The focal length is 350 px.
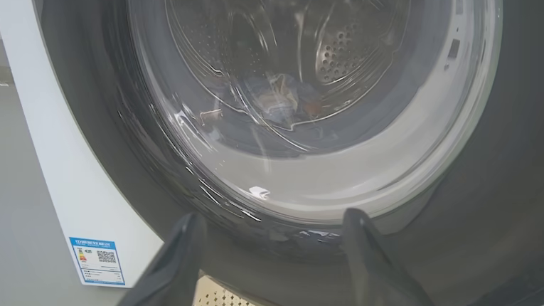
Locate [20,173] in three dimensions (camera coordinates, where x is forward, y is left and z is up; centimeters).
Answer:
(75.7, 54.5, -4.6)

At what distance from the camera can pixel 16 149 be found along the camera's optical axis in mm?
816

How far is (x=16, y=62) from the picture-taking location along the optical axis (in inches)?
14.28

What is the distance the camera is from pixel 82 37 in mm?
322

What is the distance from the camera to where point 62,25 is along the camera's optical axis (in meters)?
0.29

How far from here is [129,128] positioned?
0.37 meters

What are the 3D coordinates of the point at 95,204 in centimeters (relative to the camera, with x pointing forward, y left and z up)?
(46.1, 23.1, -6.9)

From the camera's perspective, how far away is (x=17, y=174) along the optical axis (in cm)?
75.3

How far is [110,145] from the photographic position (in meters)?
0.37

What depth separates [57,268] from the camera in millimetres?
596

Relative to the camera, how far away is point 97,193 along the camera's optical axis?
1.475ft

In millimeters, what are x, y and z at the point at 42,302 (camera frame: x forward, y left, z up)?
(543, 361, -236)

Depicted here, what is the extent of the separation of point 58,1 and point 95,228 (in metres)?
0.31
